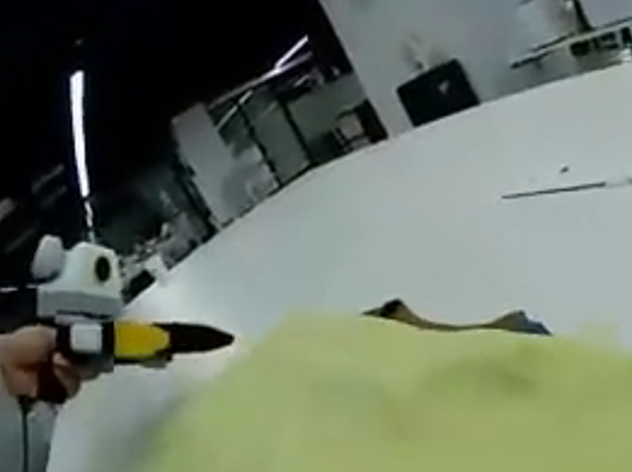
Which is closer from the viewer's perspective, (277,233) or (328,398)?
(328,398)

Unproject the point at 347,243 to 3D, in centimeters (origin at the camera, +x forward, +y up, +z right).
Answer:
(64.0, -0.9, 4.0)

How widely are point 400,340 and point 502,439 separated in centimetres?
12.6

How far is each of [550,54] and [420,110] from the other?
81.1 centimetres

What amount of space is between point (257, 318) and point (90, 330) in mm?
221

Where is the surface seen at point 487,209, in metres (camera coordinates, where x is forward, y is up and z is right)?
(0.461, 0.026, 0.160)

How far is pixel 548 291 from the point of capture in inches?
10.61

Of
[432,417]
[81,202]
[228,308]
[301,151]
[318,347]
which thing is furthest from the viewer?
[301,151]

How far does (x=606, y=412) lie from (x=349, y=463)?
0.410ft

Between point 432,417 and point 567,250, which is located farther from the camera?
point 567,250

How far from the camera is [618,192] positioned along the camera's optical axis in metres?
0.336

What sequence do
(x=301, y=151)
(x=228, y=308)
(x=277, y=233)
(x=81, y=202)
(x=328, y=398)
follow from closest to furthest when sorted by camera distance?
(x=328, y=398) → (x=228, y=308) → (x=277, y=233) → (x=81, y=202) → (x=301, y=151)

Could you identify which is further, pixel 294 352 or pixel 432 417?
pixel 294 352

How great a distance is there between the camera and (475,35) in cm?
276.4

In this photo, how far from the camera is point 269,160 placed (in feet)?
20.319

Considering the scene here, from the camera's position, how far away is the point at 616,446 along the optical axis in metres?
0.138

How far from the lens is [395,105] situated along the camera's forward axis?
3.256 metres

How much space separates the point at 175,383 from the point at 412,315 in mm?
313

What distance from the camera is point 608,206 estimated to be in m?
0.323

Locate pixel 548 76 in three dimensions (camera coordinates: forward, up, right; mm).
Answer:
(2608, 952, 1264)

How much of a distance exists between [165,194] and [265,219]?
15.447 ft

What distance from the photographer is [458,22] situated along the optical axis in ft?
9.017

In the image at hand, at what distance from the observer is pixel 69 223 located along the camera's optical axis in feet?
17.784
